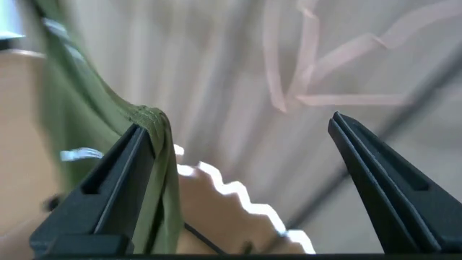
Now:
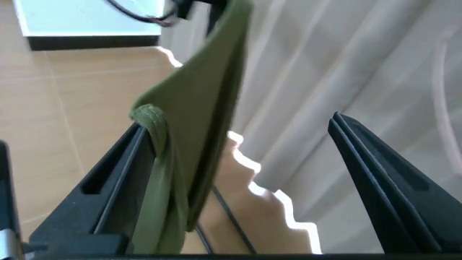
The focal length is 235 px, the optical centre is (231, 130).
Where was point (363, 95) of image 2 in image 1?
[244, 57]
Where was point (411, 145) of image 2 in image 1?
[290, 90]
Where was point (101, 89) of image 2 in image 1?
out of view
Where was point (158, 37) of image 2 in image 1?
[16, 37]
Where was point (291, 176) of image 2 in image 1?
[209, 147]
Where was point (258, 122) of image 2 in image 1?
[162, 106]
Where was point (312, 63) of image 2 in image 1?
[194, 36]
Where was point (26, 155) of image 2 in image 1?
out of view
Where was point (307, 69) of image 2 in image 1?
[191, 42]
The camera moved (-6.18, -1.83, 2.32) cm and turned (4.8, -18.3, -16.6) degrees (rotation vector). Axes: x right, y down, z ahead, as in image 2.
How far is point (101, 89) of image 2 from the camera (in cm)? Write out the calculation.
Match in image 1: out of view, so can't triangulate
Depth ≈ 134.3 cm
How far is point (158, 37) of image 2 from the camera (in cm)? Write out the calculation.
Match in image 1: (16, 37)
Lens distortion: small
Without the rotation = (16, 37) rotated by (-4.8, 18.3, 16.6) degrees = (153, 37)
Shift in x = 153 - 158 = -5 px, too small to triangulate
Depth ≈ 181.0 cm
